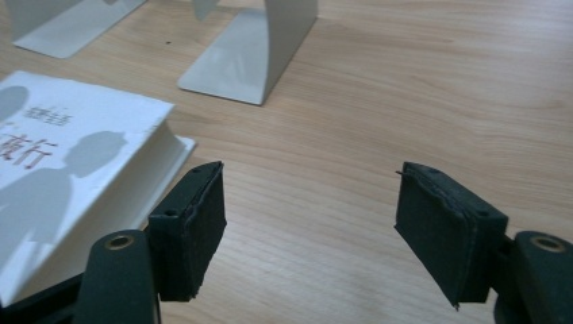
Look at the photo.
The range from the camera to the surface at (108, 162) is one hundred fifty-one millimetres.
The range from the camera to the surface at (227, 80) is two hundred forty-five millimetres.
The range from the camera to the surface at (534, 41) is two hundred thirty-four millimetres.
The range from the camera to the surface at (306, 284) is one hundred forty-eight millimetres.
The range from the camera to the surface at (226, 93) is two hundred thirty-six millimetres.
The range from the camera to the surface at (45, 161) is one hundred fifty-six millimetres.
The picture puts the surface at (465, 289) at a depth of seventy-one millimetres.
